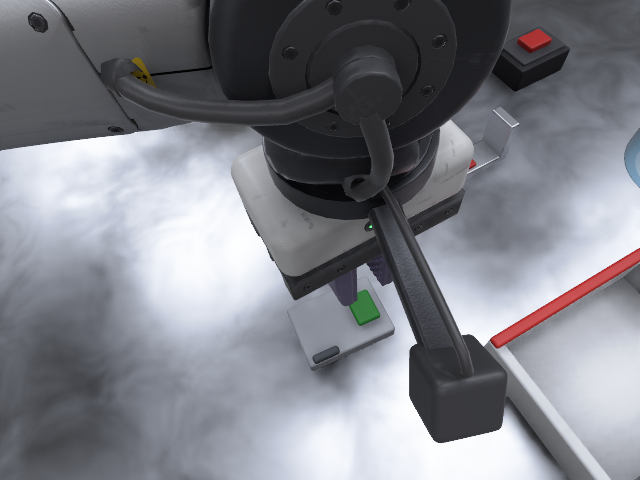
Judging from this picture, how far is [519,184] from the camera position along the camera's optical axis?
0.387m

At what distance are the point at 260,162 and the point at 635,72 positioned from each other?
450 mm

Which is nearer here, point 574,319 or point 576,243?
point 574,319

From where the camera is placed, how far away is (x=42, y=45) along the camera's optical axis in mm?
103

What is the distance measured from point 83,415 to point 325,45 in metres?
0.330

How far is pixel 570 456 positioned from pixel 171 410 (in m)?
0.261

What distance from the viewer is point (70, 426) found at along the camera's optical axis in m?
0.317

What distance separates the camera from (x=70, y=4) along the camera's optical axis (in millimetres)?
98

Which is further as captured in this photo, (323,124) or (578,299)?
(578,299)

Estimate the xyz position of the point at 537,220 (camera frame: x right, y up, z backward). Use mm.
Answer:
(182, 16, -367)

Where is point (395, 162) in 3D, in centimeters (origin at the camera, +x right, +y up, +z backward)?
(2.5, 2.6, -14.4)

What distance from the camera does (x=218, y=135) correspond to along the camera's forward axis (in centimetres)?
44.7

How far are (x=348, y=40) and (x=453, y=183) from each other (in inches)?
4.39

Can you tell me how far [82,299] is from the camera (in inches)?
14.45

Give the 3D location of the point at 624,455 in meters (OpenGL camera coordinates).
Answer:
(0.190, -0.134, -0.274)

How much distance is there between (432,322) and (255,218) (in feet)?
0.262

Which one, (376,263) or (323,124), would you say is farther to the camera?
(376,263)

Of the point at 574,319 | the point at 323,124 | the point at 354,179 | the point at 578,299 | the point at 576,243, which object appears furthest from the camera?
the point at 576,243

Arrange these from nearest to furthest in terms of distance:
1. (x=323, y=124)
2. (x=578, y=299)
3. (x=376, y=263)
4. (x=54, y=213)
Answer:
(x=323, y=124)
(x=376, y=263)
(x=578, y=299)
(x=54, y=213)

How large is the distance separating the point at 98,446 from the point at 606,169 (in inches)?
18.30

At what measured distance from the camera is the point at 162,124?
5.13 inches

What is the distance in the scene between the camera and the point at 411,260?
15.0 centimetres

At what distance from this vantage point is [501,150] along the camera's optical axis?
15.22 inches
